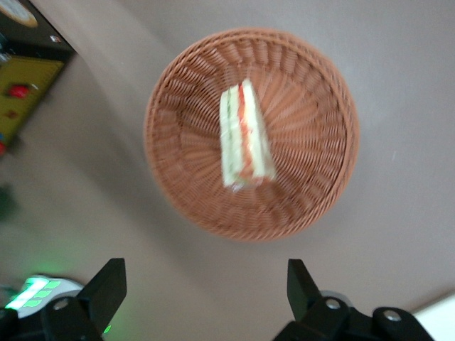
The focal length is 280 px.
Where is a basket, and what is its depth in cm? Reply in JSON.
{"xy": [313, 106], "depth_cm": 38.4}
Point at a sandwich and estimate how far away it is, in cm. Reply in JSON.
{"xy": [244, 136], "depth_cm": 33.0}
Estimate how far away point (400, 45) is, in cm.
35.4
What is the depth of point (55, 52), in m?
0.397
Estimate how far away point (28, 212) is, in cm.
55.0
